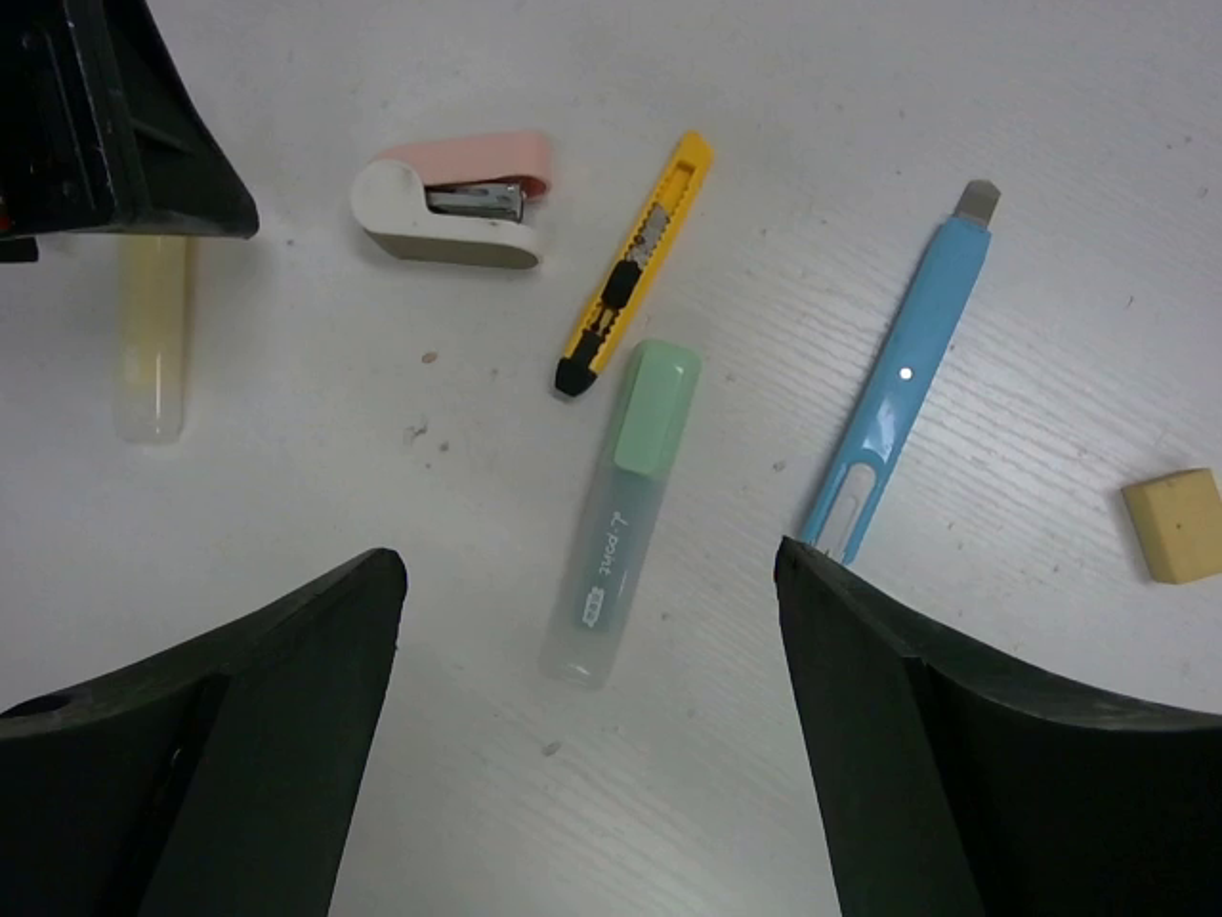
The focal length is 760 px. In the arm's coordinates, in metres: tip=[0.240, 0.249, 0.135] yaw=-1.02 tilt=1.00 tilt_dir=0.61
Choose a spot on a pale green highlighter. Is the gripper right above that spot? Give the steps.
Pale green highlighter: at (619, 507)
Where the gripper would land: (628, 560)
Error right in the image ≈ -0.002 m
Error up in the image ≈ 0.018 m
Image right, in the arm's axes = (cos(yaw), sin(yaw)) = (cos(-1.02), sin(-1.02)) = (0.523, -0.852)
Image up, in the arm's axes = (-sin(yaw), cos(yaw)) = (0.852, 0.523)
Move = error right * image right + error up * image up = -0.002 * (0.523, -0.852) + 0.018 * (0.852, 0.523) = (0.014, 0.011) m
Target = tip + move = (0.240, 0.249) + (0.014, 0.011) = (0.254, 0.260) m
Length of the move = sqrt(0.014^2 + 0.011^2) = 0.018 m
Lined up (within 0.02 m)? 0.018 < 0.02, so yes
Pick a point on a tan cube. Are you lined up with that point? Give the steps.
Tan cube: at (1173, 524)
Where the gripper would land: (628, 560)
Error right in the image ≈ 0.171 m
Error up in the image ≈ 0.010 m
Image right, in the arm's axes = (cos(yaw), sin(yaw)) = (cos(-1.02), sin(-1.02)) = (0.523, -0.852)
Image up, in the arm's axes = (-sin(yaw), cos(yaw)) = (0.852, 0.523)
Move = error right * image right + error up * image up = 0.171 * (0.523, -0.852) + 0.010 * (0.852, 0.523) = (0.098, -0.140) m
Target = tip + move = (0.240, 0.249) + (0.098, -0.140) = (0.338, 0.109) m
Length of the move = sqrt(0.098^2 + (-0.140)^2) = 0.171 m
Lined up (within 0.02 m)? 0.171 >= 0.02, so no
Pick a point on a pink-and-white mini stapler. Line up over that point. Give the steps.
Pink-and-white mini stapler: at (453, 197)
Where the gripper would land: (628, 560)
Error right in the image ≈ -0.056 m
Error up in the image ≈ 0.121 m
Image right, in the arm's axes = (cos(yaw), sin(yaw)) = (cos(-1.02), sin(-1.02)) = (0.523, -0.852)
Image up, in the arm's axes = (-sin(yaw), cos(yaw)) = (0.852, 0.523)
Move = error right * image right + error up * image up = -0.056 * (0.523, -0.852) + 0.121 * (0.852, 0.523) = (0.074, 0.111) m
Target = tip + move = (0.240, 0.249) + (0.074, 0.111) = (0.314, 0.360) m
Length of the move = sqrt(0.074^2 + 0.111^2) = 0.133 m
Lined up before moving (within 0.02 m)? 0.133 >= 0.02, so no
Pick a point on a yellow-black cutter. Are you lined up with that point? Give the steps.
Yellow-black cutter: at (632, 264)
Where the gripper would land: (628, 560)
Error right in the image ≈ 0.003 m
Error up in the image ≈ 0.100 m
Image right, in the arm's axes = (cos(yaw), sin(yaw)) = (cos(-1.02), sin(-1.02)) = (0.523, -0.852)
Image up, in the arm's axes = (-sin(yaw), cos(yaw)) = (0.852, 0.523)
Move = error right * image right + error up * image up = 0.003 * (0.523, -0.852) + 0.100 * (0.852, 0.523) = (0.087, 0.050) m
Target = tip + move = (0.240, 0.249) + (0.087, 0.050) = (0.327, 0.299) m
Length of the move = sqrt(0.087^2 + 0.050^2) = 0.100 m
Lined up (within 0.02 m)? 0.100 >= 0.02, so no
